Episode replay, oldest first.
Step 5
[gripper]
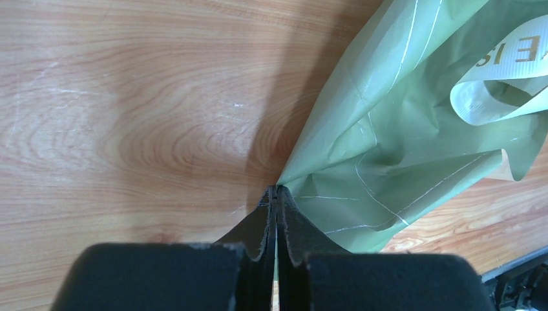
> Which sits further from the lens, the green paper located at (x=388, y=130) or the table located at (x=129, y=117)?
green paper
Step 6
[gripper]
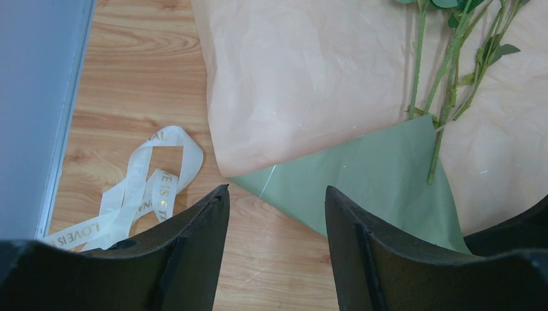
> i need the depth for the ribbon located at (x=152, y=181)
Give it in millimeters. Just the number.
316
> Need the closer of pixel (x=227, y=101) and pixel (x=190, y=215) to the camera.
pixel (x=190, y=215)
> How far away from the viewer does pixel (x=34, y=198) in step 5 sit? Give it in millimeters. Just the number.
111
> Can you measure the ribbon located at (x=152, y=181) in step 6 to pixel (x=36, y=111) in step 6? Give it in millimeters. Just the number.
193
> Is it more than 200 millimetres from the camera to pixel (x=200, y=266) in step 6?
No
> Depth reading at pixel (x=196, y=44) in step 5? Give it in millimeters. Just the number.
125
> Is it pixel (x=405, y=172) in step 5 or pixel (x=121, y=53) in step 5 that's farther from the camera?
pixel (x=405, y=172) in step 5
